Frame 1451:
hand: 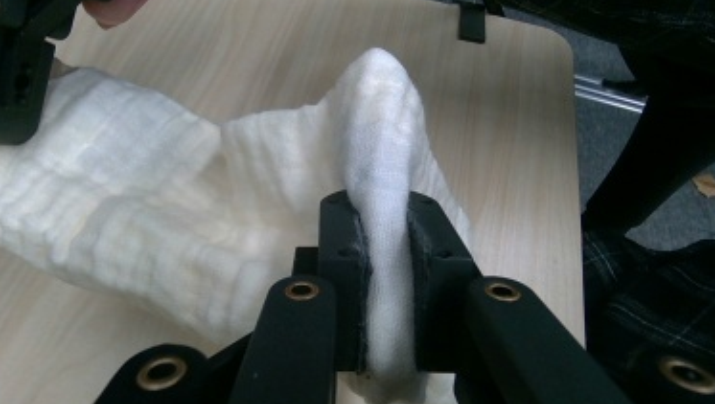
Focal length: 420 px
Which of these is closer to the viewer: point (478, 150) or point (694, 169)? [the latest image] point (478, 150)
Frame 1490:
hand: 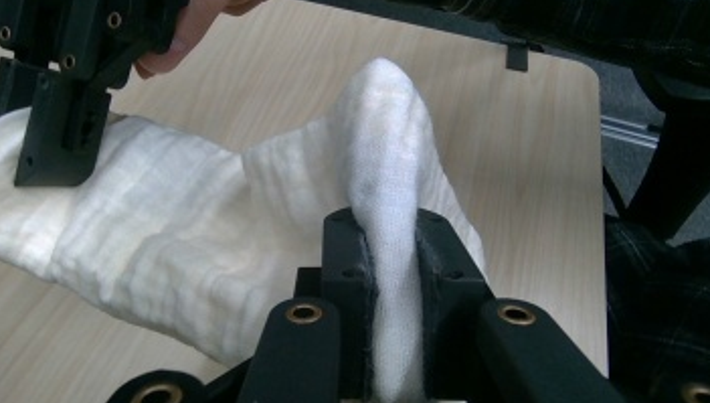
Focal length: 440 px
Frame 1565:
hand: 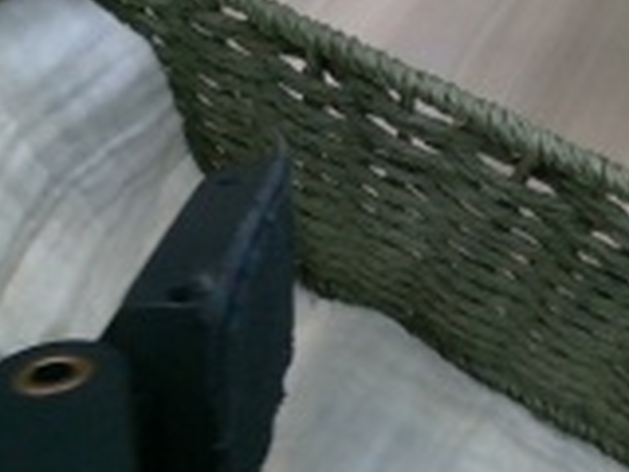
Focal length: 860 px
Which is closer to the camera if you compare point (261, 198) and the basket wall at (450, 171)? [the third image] point (261, 198)
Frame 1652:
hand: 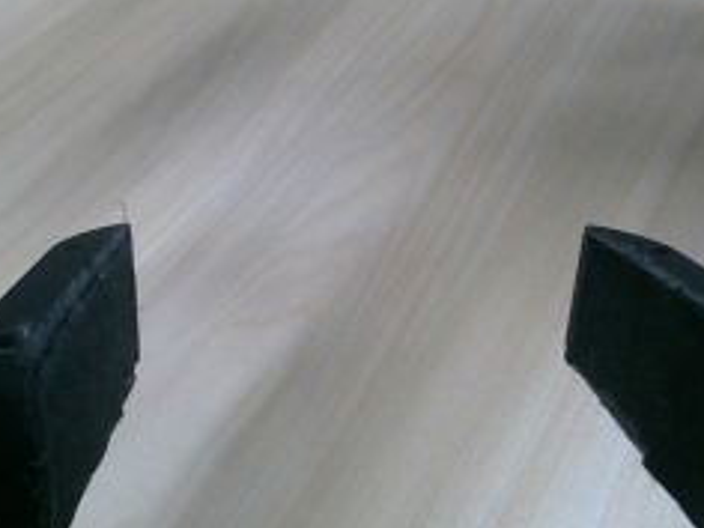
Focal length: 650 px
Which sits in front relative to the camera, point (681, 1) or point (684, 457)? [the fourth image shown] point (684, 457)
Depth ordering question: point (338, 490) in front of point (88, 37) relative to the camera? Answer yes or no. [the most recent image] yes
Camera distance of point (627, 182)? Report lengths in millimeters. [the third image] 160
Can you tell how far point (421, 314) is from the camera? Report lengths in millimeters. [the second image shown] 86
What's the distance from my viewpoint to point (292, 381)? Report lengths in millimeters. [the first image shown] 52
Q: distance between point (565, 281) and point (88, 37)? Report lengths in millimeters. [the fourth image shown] 269
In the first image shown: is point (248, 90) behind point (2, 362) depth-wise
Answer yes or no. yes
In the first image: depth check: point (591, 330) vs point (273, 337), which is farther point (591, 330)
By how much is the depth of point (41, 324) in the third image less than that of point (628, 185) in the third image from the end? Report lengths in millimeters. 1101
